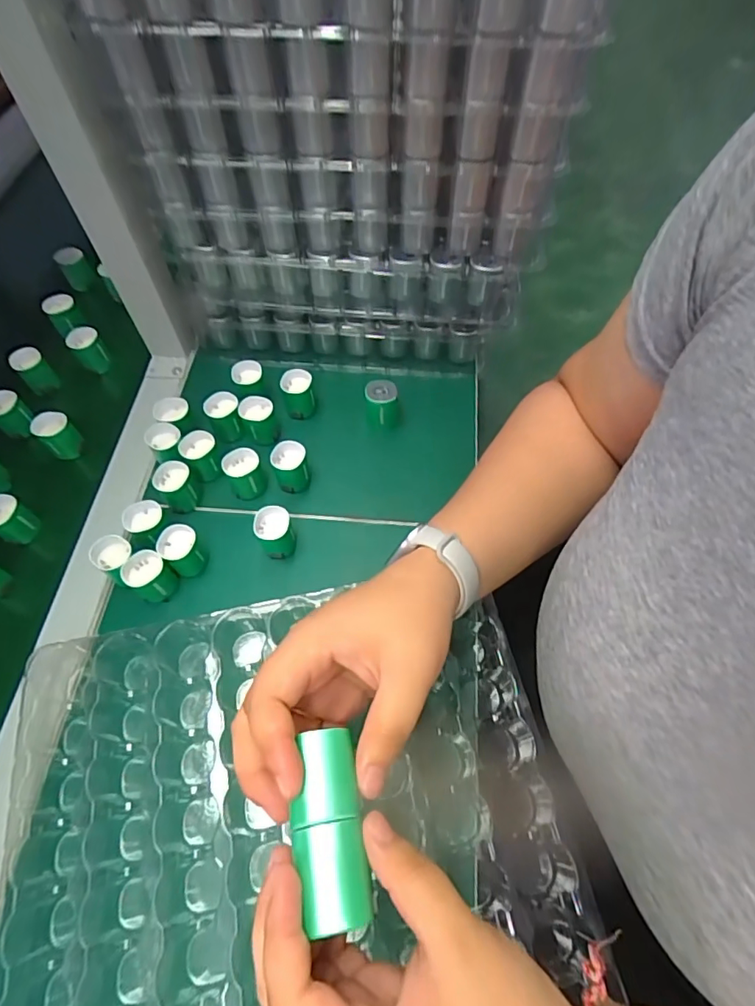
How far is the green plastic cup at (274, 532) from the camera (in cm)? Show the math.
Endpoints: (274, 505), (275, 559)
Actual size: about 4.5 cm
Size in pixels = sqrt((275 - 274)^2 + (559 - 505)^2) = 54 px
Focal length: about 510 px
Depth = focal length * actual size / size in pixels = 510 * 4.5 / 54 = 42.5 cm
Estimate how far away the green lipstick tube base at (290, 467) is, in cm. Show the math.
Endpoints: (290, 440), (290, 493)
Actual size: about 4.8 cm
Size in pixels = 493 - 440 = 53 px
Depth = focal length * actual size / size in pixels = 510 * 4.8 / 53 = 46.2 cm
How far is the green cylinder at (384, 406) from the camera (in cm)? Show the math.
Endpoints: (379, 378), (386, 428)
Actual size: about 4.8 cm
Size in pixels = sqrt((386 - 379)^2 + (428 - 378)^2) = 50 px
Depth = focal length * actual size / size in pixels = 510 * 4.8 / 50 = 49.0 cm
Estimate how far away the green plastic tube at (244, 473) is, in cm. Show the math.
Endpoints: (232, 449), (259, 497)
Actual size: about 4.8 cm
Size in pixels = sqrt((259 - 232)^2 + (497 - 449)^2) = 55 px
Depth = focal length * actual size / size in pixels = 510 * 4.8 / 55 = 44.5 cm
